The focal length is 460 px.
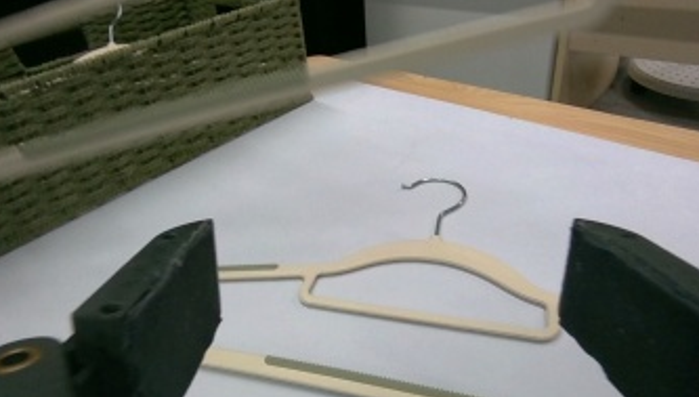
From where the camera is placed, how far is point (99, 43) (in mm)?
593

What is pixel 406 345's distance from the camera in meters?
0.248

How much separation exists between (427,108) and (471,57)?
1.199m

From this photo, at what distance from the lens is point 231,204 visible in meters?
0.386

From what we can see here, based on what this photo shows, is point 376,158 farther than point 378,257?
Yes

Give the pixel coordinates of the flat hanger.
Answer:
(431, 269)

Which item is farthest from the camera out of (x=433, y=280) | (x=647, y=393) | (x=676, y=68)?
(x=676, y=68)

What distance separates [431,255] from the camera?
302 millimetres

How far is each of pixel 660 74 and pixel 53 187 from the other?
6.313ft

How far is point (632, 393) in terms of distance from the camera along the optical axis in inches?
2.97

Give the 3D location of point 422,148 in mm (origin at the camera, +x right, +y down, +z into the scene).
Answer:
(68, -47, 427)

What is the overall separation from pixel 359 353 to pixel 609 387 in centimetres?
12.4

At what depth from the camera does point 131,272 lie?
0.077 meters

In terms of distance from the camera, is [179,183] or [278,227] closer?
[278,227]

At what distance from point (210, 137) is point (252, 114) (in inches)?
2.13

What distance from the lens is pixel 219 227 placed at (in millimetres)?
362

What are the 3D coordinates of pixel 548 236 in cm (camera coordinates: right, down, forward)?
(13.5, 2.6, 30.7)

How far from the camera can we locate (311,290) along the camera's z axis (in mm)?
291
